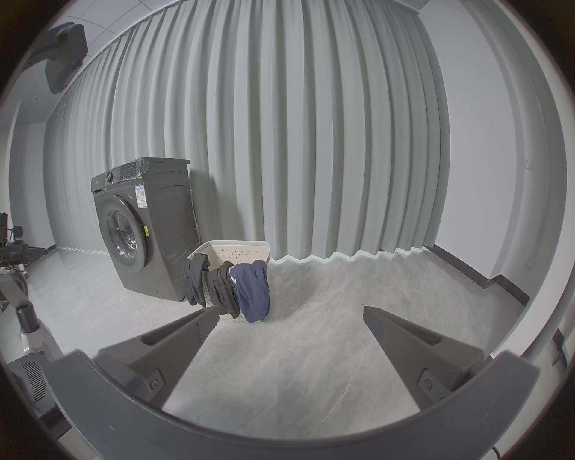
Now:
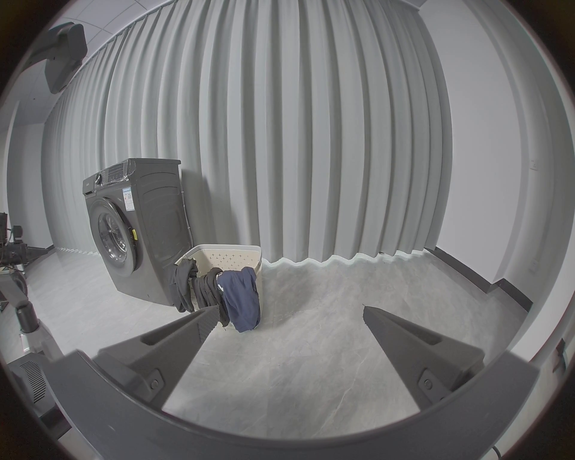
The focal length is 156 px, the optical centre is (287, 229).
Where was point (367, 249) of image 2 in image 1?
[368, 246]
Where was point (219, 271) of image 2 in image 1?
[231, 265]
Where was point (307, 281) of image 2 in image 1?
[311, 277]
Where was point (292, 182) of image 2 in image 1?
[296, 182]
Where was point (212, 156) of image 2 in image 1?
[219, 157]
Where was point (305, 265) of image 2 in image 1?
[308, 261]
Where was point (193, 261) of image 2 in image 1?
[205, 256]
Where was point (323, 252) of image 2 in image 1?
[326, 249]
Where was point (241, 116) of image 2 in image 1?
[248, 119]
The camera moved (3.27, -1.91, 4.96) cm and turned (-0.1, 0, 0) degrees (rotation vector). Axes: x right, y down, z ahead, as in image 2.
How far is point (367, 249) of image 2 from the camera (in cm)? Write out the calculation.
Same point in image 1: (368, 246)
Lens distortion: small
Corrected for the turn = (368, 246) rotated by (0.1, 0, 0) degrees = (368, 246)
Disparity in y = 246 - 249 = -3 px, too small to triangulate
Depth by eye ≈ 122.4 cm
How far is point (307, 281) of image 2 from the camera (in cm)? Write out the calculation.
Same point in image 1: (311, 277)
Lens distortion: small
Corrected for the turn = (311, 277) rotated by (0.1, 0, 0) degrees = (311, 277)
Disparity in x = 311 - 307 = 4 px, too small to triangulate
Depth by eye ≈ 101.4 cm
